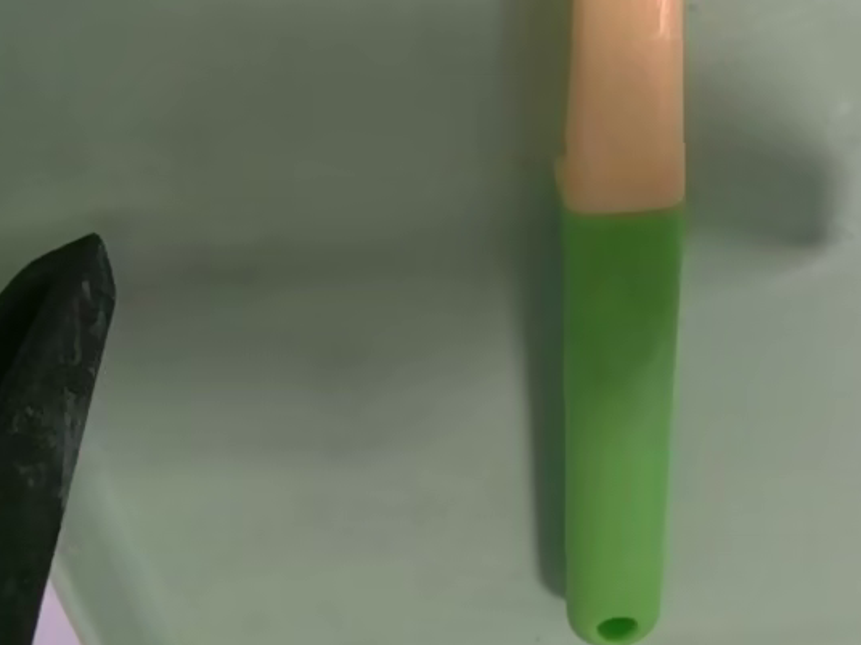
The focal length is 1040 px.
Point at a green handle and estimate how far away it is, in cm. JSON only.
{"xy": [619, 243], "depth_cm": 12.0}
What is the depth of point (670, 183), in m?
0.12
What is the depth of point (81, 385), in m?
0.11
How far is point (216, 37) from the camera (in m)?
0.12
